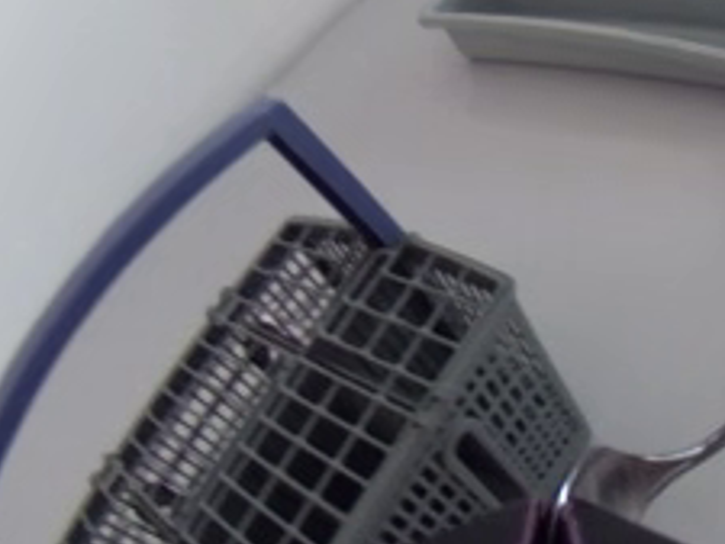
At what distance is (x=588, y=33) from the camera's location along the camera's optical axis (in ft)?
1.566

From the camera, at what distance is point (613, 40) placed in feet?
1.521

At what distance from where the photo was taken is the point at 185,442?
302 millimetres

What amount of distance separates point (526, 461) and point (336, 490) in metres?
0.096

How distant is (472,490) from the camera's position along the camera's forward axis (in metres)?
0.283

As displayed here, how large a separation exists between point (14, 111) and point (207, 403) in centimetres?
46.6

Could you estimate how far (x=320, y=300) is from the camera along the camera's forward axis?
316mm

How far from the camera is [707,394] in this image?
0.319 meters

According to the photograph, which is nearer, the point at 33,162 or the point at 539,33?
the point at 539,33

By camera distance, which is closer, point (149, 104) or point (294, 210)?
point (294, 210)

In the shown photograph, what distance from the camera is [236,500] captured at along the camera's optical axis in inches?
10.77

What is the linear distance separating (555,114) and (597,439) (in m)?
0.268

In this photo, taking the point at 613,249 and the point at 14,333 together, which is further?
the point at 14,333

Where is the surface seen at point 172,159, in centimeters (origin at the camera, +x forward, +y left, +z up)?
(75.7, 20.6, 11.9)

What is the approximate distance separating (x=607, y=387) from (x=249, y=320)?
18.0 cm

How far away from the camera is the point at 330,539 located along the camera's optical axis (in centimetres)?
25.0

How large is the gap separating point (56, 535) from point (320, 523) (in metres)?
0.372

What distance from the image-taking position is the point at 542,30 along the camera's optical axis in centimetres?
50.7

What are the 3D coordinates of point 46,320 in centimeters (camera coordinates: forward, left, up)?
(22.9, 10.7, -1.4)

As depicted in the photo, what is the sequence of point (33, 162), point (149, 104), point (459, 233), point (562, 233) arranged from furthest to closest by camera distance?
point (149, 104) > point (33, 162) > point (459, 233) > point (562, 233)

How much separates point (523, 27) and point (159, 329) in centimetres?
37.8

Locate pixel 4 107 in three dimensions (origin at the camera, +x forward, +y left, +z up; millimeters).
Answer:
(625, 347, 156)

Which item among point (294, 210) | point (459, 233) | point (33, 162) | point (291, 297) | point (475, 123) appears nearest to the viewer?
point (291, 297)
